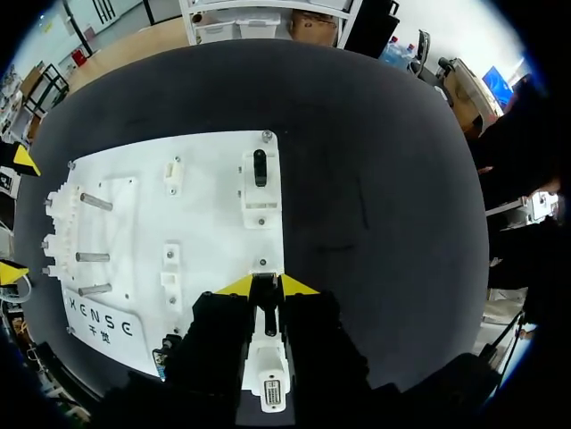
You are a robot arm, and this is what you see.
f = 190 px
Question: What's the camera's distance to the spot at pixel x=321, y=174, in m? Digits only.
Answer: 0.17

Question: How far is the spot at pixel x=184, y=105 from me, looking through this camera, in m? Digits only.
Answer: 0.18

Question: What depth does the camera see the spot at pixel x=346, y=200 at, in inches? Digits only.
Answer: 7

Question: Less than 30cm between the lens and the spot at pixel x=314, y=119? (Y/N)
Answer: Y.

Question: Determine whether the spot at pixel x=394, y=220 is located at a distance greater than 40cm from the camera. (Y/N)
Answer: N.

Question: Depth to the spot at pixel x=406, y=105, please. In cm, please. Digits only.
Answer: 22

